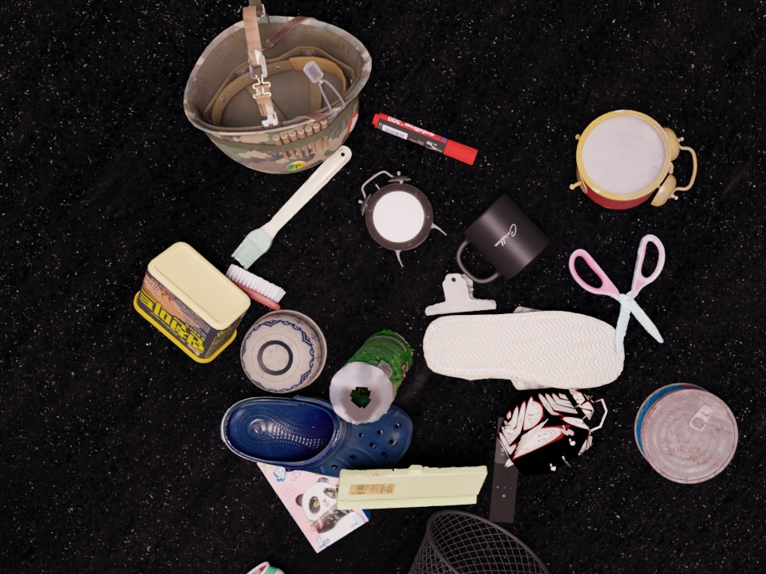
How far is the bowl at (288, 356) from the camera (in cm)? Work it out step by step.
Edges: (240, 352), (327, 352)
Physical size parallel to the image plane ≈ 11.7 cm
Size in pixels = 327 - 240 = 87 px
Focal length ≈ 730 px
Depth = focal length × physical size / size in pixels = 730 × 11.7 / 87 = 98.2 cm
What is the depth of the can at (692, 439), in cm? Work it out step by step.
Edges: (634, 433), (738, 433)
Physical size parallel to the image plane ≈ 14.4 cm
Size in pixels = 738 - 634 = 104 px
Depth = focal length × physical size / size in pixels = 730 × 14.4 / 104 = 101.1 cm
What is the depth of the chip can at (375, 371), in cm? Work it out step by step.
Edges: (407, 342), (339, 416)
Physical size parallel to the image plane ≈ 12.5 cm
Size in pixels = √((407 - 339)² + (416 - 342)²) = 100 px
Depth = focal length × physical size / size in pixels = 730 × 12.5 / 100 = 91.2 cm
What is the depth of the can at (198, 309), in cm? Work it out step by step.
Edges: (148, 264), (234, 338)
Physical size parallel to the image plane ≈ 14.8 cm
Size in pixels = √((234 - 148)² + (338 - 264)²) = 113 px
Depth = focal length × physical size / size in pixels = 730 × 14.8 / 113 = 95.6 cm
